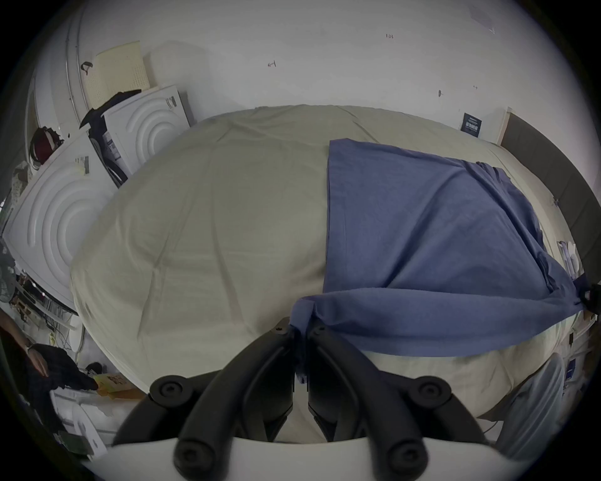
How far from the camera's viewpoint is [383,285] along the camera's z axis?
0.151 m

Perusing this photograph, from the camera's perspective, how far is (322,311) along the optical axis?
0.115m

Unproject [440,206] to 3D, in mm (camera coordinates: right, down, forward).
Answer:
(208, -52, 210)

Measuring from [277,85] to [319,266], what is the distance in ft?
3.526

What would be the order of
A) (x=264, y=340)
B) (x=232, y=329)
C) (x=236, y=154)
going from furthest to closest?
(x=236, y=154) → (x=232, y=329) → (x=264, y=340)

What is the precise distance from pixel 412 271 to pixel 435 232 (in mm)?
76

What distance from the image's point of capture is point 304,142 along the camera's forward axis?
36.9 centimetres

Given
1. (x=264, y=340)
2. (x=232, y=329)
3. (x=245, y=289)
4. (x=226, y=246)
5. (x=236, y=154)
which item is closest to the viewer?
(x=264, y=340)

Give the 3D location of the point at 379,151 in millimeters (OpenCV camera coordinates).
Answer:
(166, -191, 322)

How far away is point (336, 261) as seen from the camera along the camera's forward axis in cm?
18.3

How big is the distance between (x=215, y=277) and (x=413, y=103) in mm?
1221

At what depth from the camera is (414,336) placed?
0.113 metres

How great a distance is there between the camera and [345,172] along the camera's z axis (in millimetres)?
277

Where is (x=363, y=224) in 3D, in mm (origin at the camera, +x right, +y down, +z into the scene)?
(75, -20, 205)

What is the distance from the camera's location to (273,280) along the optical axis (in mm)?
177

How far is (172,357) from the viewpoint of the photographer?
12.6cm

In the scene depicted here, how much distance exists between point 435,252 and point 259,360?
0.201 m

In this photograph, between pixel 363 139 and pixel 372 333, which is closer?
pixel 372 333

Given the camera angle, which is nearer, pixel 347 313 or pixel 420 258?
pixel 347 313

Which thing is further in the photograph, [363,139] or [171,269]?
[363,139]

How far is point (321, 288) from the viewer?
0.168m

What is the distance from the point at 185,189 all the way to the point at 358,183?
1.068 feet

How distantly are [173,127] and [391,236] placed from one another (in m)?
1.204
